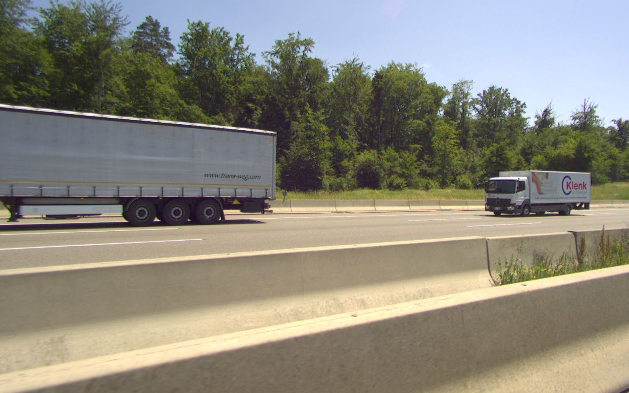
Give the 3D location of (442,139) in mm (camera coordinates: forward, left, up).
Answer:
(67180, -21867, 9389)

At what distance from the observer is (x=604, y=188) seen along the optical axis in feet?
238

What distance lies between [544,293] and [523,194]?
26.1 metres

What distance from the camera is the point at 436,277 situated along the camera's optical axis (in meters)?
5.10

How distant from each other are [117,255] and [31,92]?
76.0m

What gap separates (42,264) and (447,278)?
7024 mm

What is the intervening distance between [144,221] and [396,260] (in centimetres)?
1403

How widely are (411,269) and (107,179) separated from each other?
1316 centimetres

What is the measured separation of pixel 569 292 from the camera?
3019 millimetres

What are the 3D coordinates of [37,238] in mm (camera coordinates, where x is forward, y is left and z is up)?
(10981, 7702, -1117)

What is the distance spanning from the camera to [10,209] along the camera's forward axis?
43.7 feet

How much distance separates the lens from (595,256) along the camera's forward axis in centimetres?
653

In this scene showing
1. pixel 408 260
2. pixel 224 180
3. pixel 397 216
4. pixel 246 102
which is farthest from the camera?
pixel 246 102

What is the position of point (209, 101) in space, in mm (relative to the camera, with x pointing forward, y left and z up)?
(64466, 17309, 15095)

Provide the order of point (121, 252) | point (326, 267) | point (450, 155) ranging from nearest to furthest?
point (326, 267), point (121, 252), point (450, 155)

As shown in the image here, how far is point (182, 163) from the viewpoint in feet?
52.2

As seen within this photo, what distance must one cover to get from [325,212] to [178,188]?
10456mm

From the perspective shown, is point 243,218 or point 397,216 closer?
point 243,218

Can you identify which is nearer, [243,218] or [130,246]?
[130,246]

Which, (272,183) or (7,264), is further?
(272,183)

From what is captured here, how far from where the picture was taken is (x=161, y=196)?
15816 millimetres

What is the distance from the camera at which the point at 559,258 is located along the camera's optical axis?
5482 millimetres

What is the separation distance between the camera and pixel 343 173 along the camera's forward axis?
56480mm
